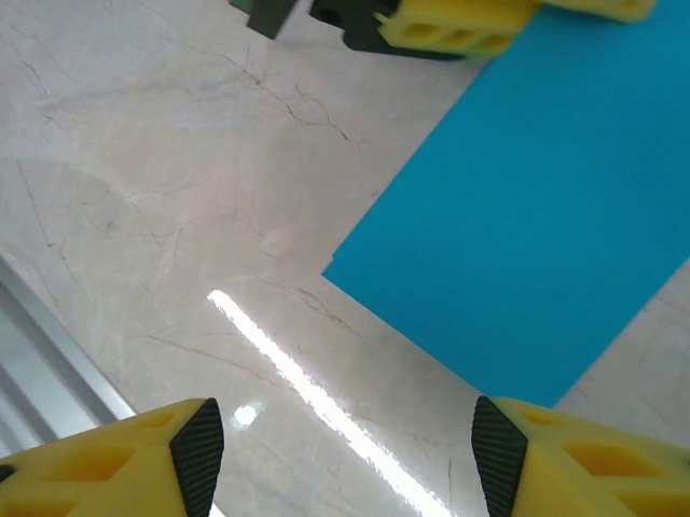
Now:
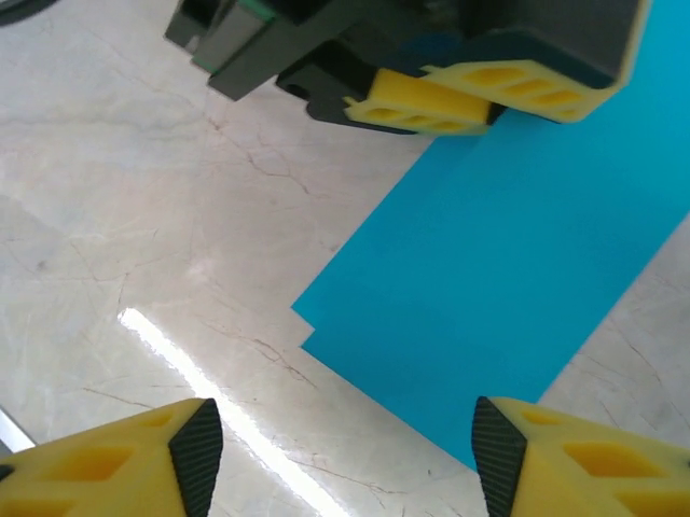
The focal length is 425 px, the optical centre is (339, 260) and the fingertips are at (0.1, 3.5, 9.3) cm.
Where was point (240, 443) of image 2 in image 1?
[286, 388]
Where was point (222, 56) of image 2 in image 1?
out of view
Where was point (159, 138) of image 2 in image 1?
[205, 98]
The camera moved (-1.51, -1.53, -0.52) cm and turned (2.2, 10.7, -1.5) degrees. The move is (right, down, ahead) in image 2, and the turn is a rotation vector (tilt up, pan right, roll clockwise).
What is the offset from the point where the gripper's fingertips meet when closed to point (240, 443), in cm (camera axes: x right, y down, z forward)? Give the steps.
Match in image 1: (286, 388)
Lens distortion: small
Corrected for the turn = (286, 388) rotated by (-2.2, -10.7, 1.5) degrees = (197, 409)
Disparity in x = 197 - 240 = -43 px
Pixels from centre = 197 - 339 = -142 px
Depth = (focal length · move right - pixels from centre · move ahead) / disparity = (425 · (-1.51) - (-142) · (-0.52)) / (-43) = (-641.75 - 73.84) / (-43) = -715.59 / (-43) = 16.6 cm
Right of the camera = (x - centre x) · depth / focal length = (240 - 339) · 16.6 / 425 = -3.9 cm
Down from the camera = (y - centre y) · depth / focal length = (443 - 260) · 16.6 / 425 = 7.1 cm
Offset = (right, down, depth) - fingertips = (-3.9, 7.1, 16.6) - (0.1, 3.5, 9.3) = (-4.0, 3.6, 7.3) cm
Would the fingertips close on that exact spot? no
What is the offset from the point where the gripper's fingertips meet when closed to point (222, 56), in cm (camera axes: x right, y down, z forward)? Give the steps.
Match in image 1: out of view, so can't triangulate
Depth by eye ≈ 9.5 cm
Right of the camera = (x - centre x) · depth / focal length = (222 - 339) · 9.5 / 425 = -2.6 cm
Down from the camera = (y - centre y) · depth / focal length = (56 - 260) · 9.5 / 425 = -4.6 cm
Offset = (right, down, depth) - fingertips = (-2.6, -4.6, 9.5) - (0.1, 3.5, 9.3) = (-2.7, -8.1, 0.2) cm
Would the fingertips close on that exact spot? no
